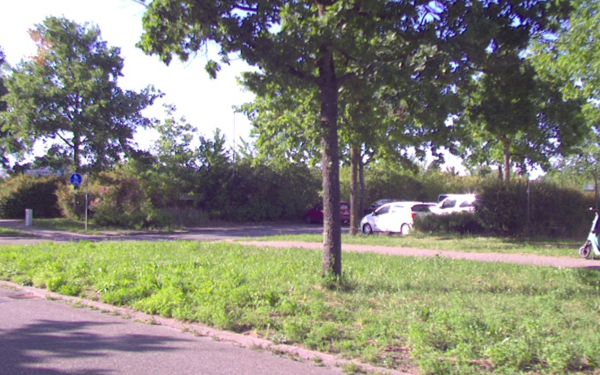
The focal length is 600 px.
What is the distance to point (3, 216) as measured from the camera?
36.6 m

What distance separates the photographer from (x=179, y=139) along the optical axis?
38.2m

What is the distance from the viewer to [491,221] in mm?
21154

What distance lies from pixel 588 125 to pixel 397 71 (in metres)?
13.6

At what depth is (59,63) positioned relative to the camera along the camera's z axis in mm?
29864

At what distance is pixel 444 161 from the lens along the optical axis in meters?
19.3

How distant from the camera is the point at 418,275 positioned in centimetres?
1128

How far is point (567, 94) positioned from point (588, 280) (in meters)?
6.93

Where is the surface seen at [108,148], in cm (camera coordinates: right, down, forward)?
(-1040, -209, 3267)

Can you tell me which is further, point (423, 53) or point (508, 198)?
point (508, 198)

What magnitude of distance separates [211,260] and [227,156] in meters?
24.3

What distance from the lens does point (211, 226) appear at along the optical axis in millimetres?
36602

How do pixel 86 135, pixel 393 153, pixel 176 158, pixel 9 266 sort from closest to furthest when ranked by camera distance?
pixel 9 266
pixel 393 153
pixel 86 135
pixel 176 158

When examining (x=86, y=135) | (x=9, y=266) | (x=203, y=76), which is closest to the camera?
(x=203, y=76)

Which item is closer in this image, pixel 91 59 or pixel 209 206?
pixel 91 59

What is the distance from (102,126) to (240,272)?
1978 cm

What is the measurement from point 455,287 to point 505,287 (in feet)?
2.61

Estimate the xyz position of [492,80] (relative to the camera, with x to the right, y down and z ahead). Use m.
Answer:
(3.50, -1.89, 10.93)

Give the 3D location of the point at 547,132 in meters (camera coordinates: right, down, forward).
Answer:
(12.89, -2.78, 31.37)

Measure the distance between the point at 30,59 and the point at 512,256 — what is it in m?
25.7

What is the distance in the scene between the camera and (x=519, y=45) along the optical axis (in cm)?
923

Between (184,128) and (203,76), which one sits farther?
(184,128)

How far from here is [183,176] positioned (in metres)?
37.0
